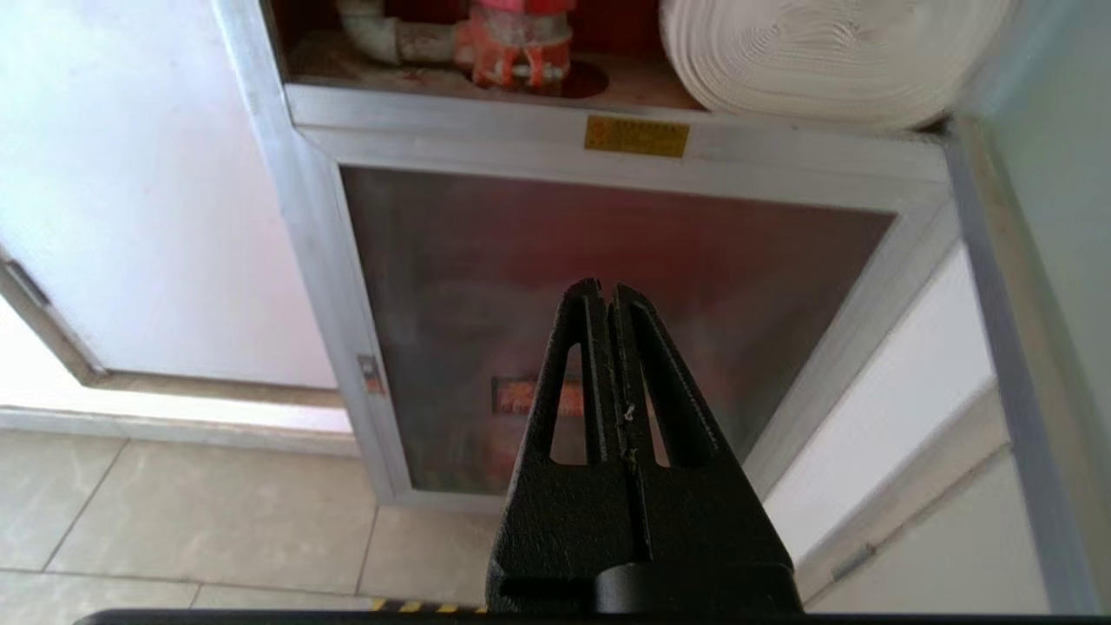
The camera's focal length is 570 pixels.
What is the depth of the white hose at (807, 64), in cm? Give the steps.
Real size: about 25.3 cm
Edges: (673, 64), (977, 64)
Size in pixels = 977 - 673 = 304 px
Depth = focal length * real size / size in pixels = 570 * 25.3 / 304 = 47.4 cm
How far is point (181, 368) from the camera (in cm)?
114.7
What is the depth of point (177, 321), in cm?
104.0
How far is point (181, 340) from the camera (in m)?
1.08
